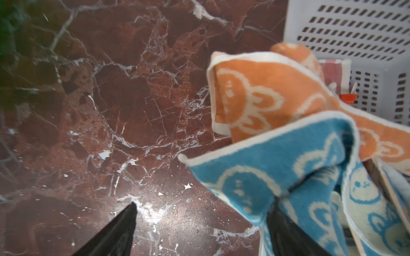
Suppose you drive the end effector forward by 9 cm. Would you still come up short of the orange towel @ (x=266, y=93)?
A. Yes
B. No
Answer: B. No
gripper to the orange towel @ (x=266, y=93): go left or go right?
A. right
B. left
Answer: A. right
